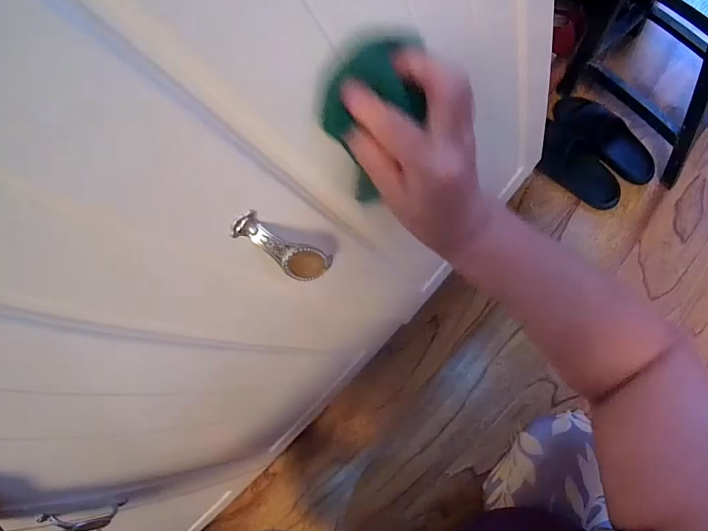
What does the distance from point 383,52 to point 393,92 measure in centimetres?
2.5

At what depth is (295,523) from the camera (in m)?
0.780

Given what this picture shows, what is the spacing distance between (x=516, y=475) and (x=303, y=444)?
55.3cm

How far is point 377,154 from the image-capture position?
0.807ft

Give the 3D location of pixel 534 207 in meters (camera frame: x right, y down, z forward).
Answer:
(0.356, -0.113, 0.767)

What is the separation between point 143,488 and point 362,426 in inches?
19.38

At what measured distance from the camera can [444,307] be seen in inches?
31.53

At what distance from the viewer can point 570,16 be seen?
0.660 metres

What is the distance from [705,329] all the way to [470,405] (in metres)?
0.507

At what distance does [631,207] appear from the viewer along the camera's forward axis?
2.301 ft

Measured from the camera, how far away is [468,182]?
24.9cm

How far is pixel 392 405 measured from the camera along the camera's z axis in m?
0.795

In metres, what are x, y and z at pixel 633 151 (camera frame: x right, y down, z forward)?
(0.574, -0.231, 0.696)

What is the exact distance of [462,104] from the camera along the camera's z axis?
0.751 feet

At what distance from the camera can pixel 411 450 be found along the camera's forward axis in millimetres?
754

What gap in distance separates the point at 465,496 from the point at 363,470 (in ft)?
0.695

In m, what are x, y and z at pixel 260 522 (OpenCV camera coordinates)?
(-0.217, 0.578, 0.796)

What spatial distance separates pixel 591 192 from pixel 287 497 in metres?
0.899
